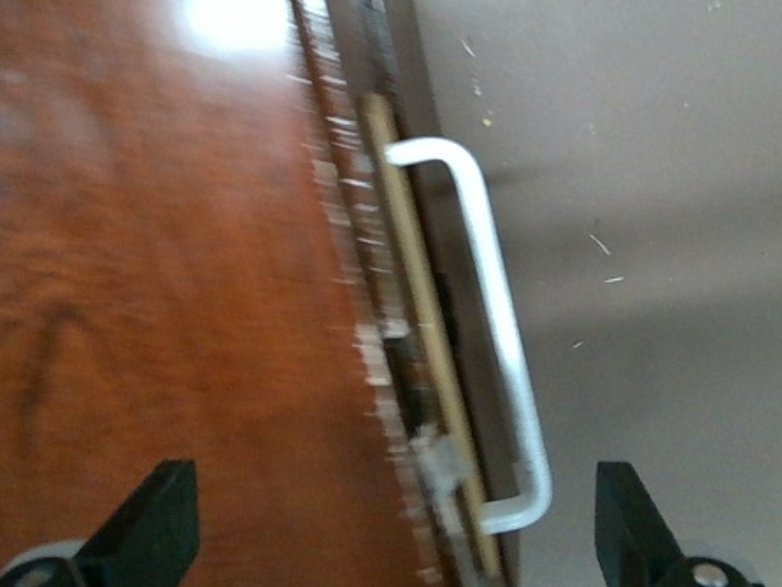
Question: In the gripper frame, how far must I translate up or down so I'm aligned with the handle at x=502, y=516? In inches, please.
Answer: 2.6 down

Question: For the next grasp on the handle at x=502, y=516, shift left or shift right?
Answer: right

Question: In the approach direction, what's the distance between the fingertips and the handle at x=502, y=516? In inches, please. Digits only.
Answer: 4.1

